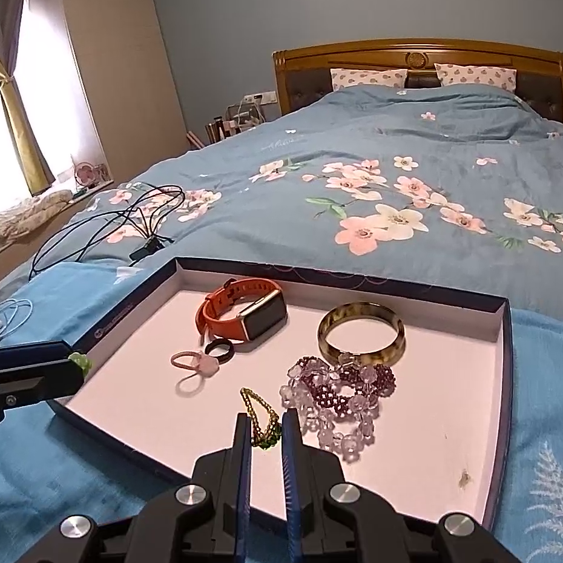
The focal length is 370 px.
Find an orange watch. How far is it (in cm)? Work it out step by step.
Position in the image: (266, 310)
Edges: (198, 309), (286, 309)
Span in the image = 286 - 198 = 88 px
Real span ≈ 6.9 cm
Depth = focal length · real span / span in the image = 370 · 6.9 / 88 = 29.0 cm
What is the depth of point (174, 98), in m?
2.47
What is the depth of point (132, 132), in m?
2.27
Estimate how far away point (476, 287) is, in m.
0.39
